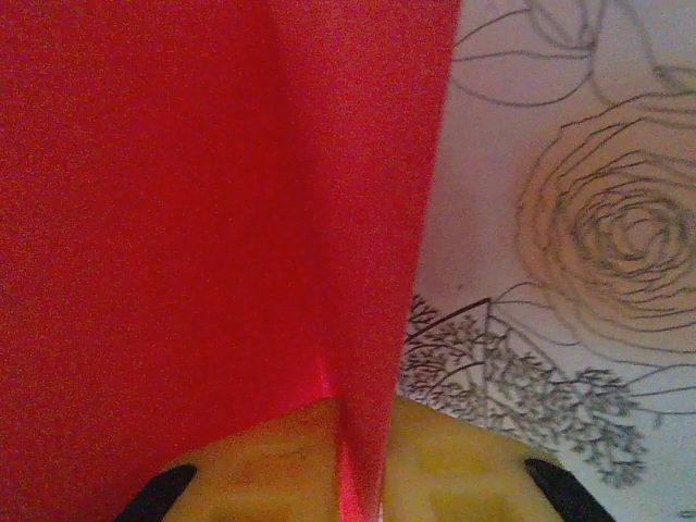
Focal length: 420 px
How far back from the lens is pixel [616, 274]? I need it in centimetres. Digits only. 6.6
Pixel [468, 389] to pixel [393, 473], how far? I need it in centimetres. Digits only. 3.6
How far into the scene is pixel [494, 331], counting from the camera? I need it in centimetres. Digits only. 8.4
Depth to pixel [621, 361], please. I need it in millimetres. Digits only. 69
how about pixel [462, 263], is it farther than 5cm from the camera Yep
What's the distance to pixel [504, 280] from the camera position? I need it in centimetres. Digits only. 8.0
